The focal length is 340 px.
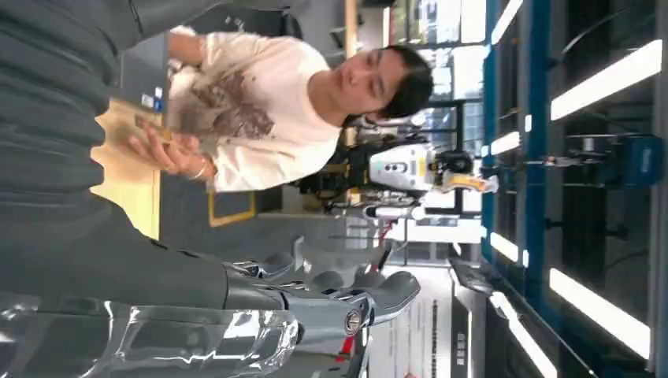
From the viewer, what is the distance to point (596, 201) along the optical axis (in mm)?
3260

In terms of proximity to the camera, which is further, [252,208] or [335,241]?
[335,241]

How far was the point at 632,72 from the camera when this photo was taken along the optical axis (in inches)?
84.82

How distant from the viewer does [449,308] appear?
6380 mm

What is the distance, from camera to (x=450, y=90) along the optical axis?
6150 mm

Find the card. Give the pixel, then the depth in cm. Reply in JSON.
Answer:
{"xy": [150, 127], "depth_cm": 59.4}

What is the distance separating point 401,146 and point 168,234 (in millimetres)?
1392

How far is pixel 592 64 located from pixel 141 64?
13.162 feet

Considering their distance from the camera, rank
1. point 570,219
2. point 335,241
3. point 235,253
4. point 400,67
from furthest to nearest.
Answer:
point 335,241
point 570,219
point 235,253
point 400,67

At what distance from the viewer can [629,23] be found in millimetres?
2844

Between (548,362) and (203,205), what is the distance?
3612 millimetres

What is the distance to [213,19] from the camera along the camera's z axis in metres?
2.196

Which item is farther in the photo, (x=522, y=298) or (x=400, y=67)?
(x=522, y=298)

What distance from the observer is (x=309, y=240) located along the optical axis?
4111mm

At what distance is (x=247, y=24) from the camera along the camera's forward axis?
8.606 feet

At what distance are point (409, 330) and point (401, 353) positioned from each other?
42.6 centimetres

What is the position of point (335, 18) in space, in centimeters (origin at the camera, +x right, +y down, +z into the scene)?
(1.4, -160.3, 314.4)

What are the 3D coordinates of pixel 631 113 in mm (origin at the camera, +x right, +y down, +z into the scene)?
(2504, -654, 2843)
